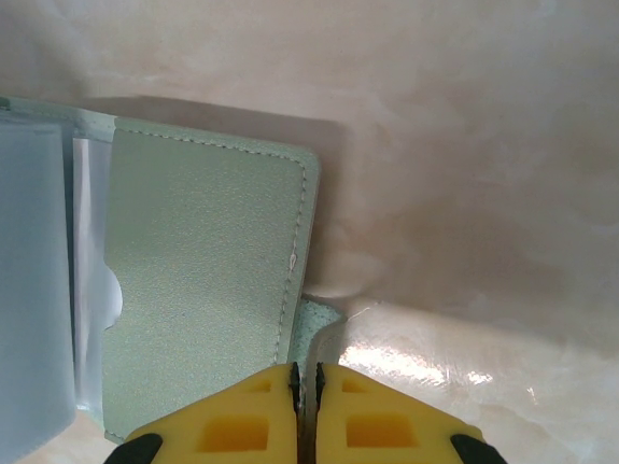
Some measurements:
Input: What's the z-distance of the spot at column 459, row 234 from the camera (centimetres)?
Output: 10.6 cm.
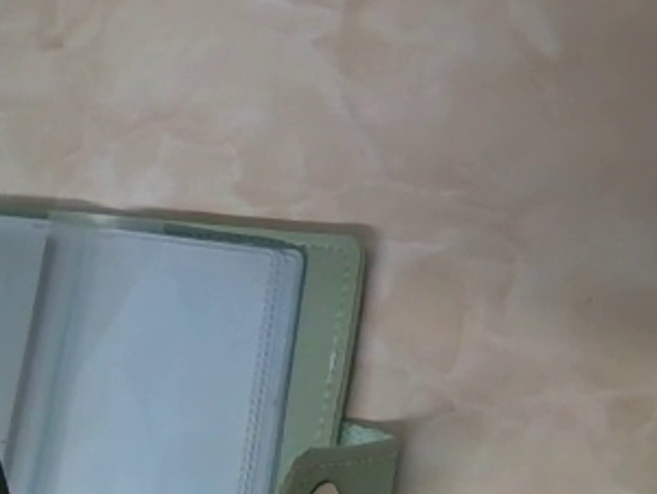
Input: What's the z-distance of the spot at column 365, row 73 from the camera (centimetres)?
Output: 20.9 cm.
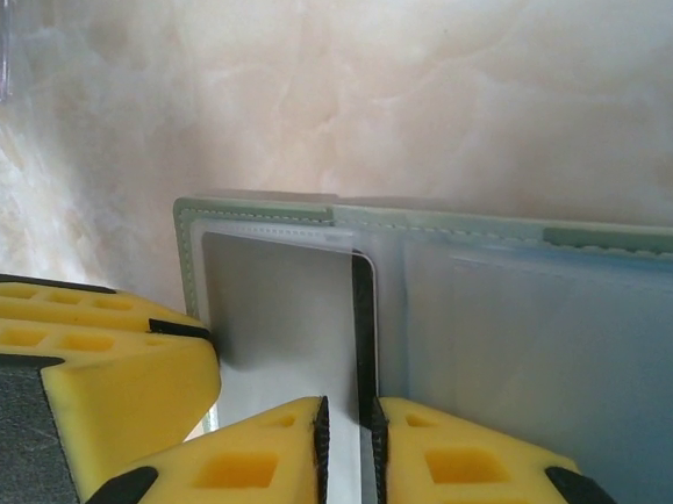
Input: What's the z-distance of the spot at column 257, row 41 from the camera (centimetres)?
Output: 10.0 cm.
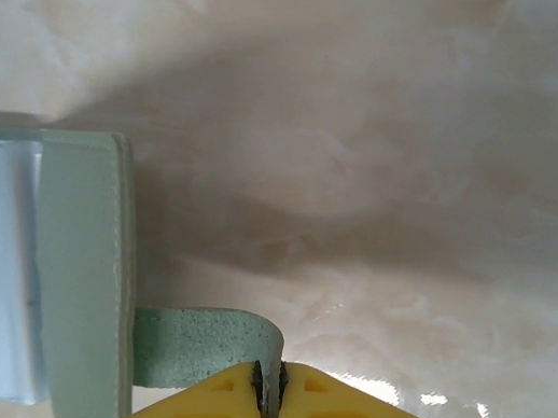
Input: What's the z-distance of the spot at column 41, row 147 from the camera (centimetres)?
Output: 12.0 cm.
